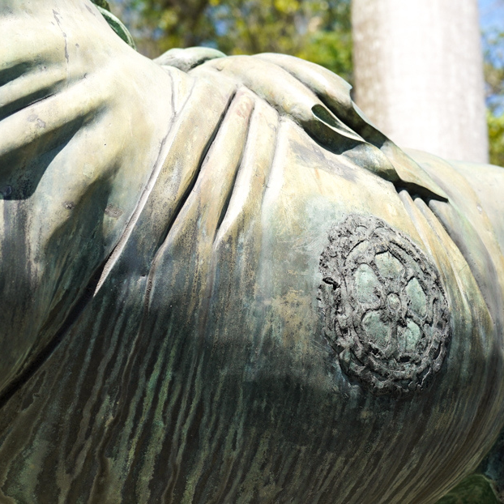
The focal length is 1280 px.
Let me know the depth of the circular floral medallion.
[1] 5.0 ft
[2] 10.2 ft
[1] 5.0 ft
Distance of point (164,282) from the lens?
[1] 1.2 ft
[2] 9.2 ft
[3] 2.4 ft
[4] 4.7 ft
[4] 4.7 ft
Depth estimate for point (193,256), please.
[1] 4.7 ft
[2] 16.5 ft
[3] 2.5 ft
[4] 8.8 ft
[1] 4.7 ft
Camera distance of point (450,325)?
[1] 14.3 ft
[2] 8.6 ft
[3] 23.8 ft
[4] 5.2 ft
[4] 5.2 ft
Say how far the circular floral medallion @ (382,306) is from point (450,325).
[1] 0.4 ft
[2] 0.6 ft
[3] 0.9 ft
[1] 0.4 ft
Is the gap between the camera and point (480,309) smaller than 7.1 ft?
[1] Yes
[2] No
[1] Yes
